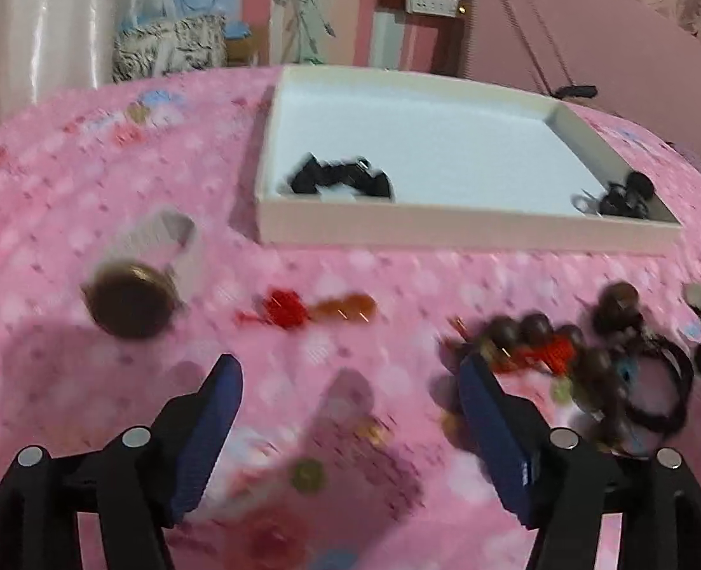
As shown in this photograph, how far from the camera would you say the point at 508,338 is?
0.577 feet

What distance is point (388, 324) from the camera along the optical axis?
0.631 feet

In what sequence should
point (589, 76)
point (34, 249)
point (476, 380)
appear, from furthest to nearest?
point (589, 76) > point (34, 249) > point (476, 380)

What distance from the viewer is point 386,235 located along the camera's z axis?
22.1 centimetres

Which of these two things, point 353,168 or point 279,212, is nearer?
point 279,212

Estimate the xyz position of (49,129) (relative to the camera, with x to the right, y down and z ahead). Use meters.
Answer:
(-0.309, -0.154, 0.291)

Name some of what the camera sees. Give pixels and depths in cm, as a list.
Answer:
- pink floral bedspread [31, 214]: 20.4 cm
- black scrunchie [342, 179]: 24.8 cm
- amber gourd charm [311, 309]: 19.1 cm
- white tray [463, 229]: 22.3 cm

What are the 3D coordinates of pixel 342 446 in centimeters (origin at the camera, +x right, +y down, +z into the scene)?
(-0.3, 6.4, 14.7)

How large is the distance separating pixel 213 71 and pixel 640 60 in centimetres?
138.3

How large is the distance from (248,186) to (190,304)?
10.7 cm

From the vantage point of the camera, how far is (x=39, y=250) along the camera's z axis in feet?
0.611

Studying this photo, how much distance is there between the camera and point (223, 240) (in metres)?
0.222

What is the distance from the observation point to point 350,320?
191 millimetres

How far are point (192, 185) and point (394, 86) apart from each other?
0.805ft

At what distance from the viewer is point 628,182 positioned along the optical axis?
265mm

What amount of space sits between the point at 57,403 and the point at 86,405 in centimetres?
1.7

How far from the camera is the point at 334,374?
0.170 m

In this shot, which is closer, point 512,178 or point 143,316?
point 143,316
